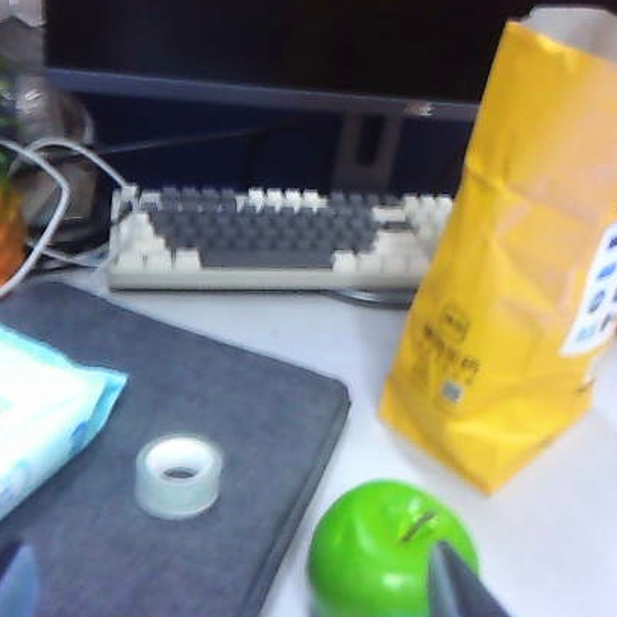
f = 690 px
> How far must I push the gripper forward so the fingertips line up with the apple seen at (375,537)?
6.0 inches
> How far are you from the bag seen at (601,105)? Measure from the fingertips.
11.3 inches
> Is the apple seen at (375,537) left or right of the robot hand?
Right
